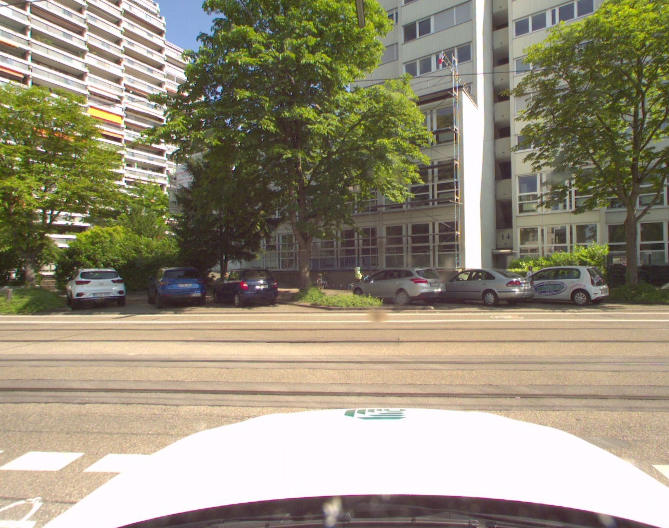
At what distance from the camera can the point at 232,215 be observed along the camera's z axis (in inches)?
799

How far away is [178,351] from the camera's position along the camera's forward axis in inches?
273

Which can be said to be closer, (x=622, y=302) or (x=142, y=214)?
(x=622, y=302)

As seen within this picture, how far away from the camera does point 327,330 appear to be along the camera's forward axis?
861cm

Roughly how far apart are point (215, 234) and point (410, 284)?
11.6 meters

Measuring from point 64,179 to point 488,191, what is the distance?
79.6 ft

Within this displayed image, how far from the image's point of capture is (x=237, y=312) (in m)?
13.6

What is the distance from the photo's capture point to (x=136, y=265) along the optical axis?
73.4 ft

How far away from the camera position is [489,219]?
86.0 ft

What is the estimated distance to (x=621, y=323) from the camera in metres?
8.34

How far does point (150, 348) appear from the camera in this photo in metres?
7.47

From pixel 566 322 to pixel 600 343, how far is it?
2484 mm

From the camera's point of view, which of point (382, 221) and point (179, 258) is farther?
point (382, 221)

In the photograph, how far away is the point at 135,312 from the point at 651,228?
33.7 m

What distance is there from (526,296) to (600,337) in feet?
21.4

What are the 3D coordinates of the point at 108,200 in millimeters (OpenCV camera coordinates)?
(-11066, -3101, 19844)

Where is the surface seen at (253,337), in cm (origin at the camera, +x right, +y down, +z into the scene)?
(-170, 157, 829)

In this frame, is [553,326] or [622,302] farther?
[622,302]

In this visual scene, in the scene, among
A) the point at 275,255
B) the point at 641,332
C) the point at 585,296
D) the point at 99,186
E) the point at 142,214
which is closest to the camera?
the point at 641,332

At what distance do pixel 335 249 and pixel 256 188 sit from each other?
1058 cm

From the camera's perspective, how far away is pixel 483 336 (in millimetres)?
7368

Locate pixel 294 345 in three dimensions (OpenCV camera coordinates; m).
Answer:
(-0.71, 1.49, 7.02)

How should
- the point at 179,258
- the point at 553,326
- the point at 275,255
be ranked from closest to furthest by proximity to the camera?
the point at 553,326 < the point at 179,258 < the point at 275,255
